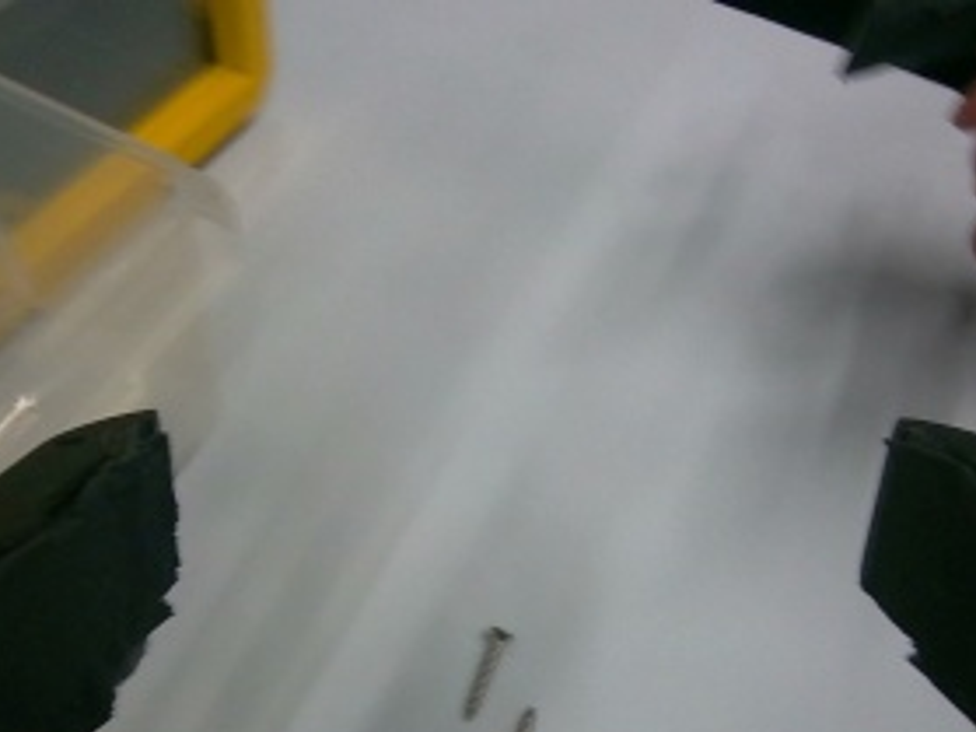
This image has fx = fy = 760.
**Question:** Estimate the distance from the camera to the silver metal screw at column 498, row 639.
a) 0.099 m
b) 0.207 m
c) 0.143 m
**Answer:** b)

